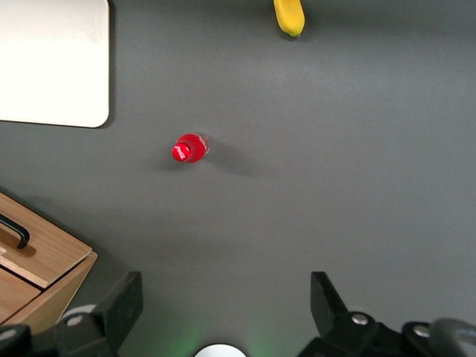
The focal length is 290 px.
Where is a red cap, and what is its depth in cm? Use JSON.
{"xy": [181, 152], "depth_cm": 43.6}
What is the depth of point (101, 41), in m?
0.569
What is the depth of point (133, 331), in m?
0.696
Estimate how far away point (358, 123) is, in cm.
61.3
